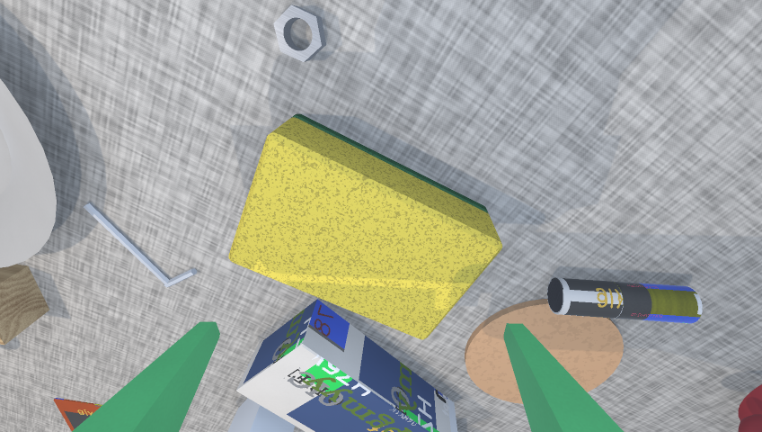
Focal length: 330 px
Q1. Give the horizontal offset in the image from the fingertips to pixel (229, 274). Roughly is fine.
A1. 8 centimetres left

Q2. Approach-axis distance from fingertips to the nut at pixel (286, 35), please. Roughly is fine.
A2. 6 centimetres

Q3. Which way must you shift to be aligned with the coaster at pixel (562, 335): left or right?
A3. Right

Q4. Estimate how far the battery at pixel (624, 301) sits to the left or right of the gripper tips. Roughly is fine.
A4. 12 centimetres right

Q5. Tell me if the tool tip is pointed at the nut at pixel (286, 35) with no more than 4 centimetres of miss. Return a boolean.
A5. False

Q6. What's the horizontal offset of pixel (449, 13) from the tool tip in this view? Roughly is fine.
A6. 3 centimetres right

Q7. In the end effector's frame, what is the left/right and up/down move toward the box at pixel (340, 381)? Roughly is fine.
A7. 1 centimetre left, 7 centimetres down

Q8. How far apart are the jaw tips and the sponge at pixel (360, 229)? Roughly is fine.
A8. 4 centimetres

